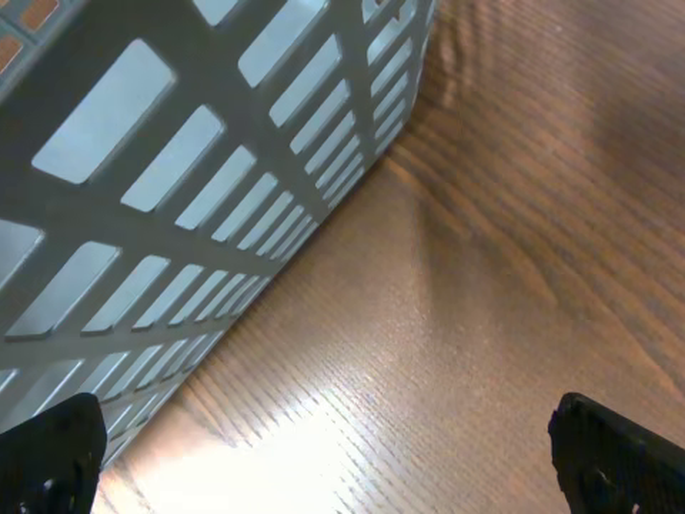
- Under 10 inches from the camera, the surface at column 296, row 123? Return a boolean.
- True
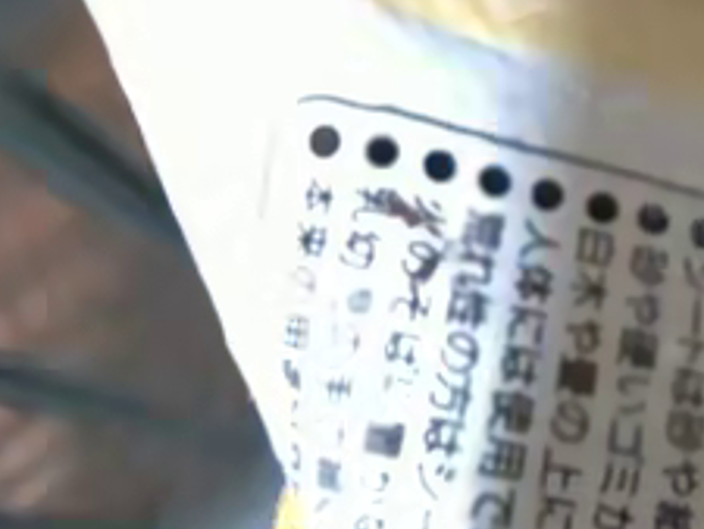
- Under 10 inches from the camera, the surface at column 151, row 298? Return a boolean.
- True
